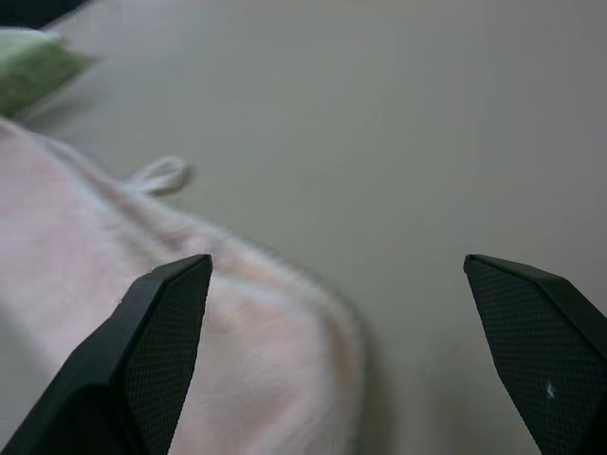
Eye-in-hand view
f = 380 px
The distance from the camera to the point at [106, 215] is 26.7 centimeters.
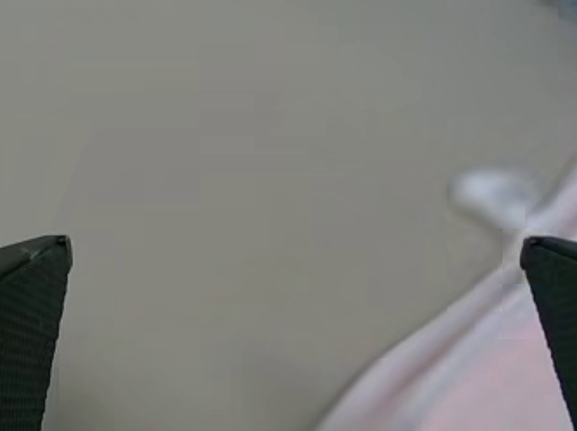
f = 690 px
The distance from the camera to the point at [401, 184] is 30.9 centimeters.
